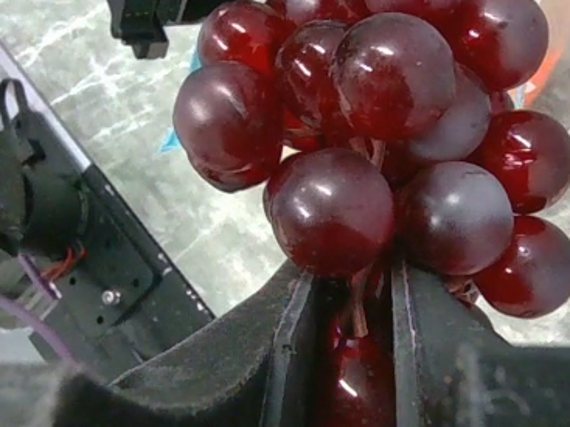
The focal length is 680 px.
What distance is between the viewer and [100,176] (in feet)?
1.86

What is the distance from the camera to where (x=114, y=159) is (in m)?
0.57

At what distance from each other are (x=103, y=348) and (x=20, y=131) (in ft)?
0.65

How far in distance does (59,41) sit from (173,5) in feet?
1.34

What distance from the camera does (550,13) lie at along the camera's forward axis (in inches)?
17.16

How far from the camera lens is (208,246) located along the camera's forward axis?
1.714ft

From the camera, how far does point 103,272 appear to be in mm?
547

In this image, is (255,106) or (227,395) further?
(255,106)

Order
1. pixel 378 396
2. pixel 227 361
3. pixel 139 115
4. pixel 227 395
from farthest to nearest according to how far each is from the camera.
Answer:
1. pixel 139 115
2. pixel 378 396
3. pixel 227 361
4. pixel 227 395

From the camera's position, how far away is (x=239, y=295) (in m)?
0.51

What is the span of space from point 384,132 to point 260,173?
3.1 centimetres

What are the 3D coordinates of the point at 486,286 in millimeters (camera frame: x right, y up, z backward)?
(38, -14, -124)

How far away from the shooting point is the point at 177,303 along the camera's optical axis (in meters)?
0.52

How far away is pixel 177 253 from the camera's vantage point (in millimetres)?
533

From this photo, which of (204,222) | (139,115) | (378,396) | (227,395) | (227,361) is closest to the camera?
(227,395)

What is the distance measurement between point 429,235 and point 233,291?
0.41 metres

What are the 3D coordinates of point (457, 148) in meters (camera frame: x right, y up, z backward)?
(0.031, 0.012, -0.118)

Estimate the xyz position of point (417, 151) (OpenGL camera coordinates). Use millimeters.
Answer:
(24, 11, -118)

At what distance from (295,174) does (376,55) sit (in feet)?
0.08

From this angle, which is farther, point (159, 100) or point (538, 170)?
point (159, 100)

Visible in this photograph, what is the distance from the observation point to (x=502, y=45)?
116 millimetres

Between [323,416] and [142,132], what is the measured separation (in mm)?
480
